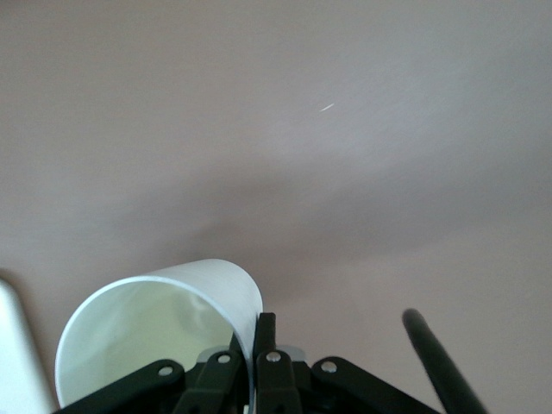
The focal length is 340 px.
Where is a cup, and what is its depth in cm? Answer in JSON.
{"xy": [181, 310], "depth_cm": 19.0}
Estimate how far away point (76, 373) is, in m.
0.124
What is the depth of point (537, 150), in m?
0.276
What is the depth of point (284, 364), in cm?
11.3
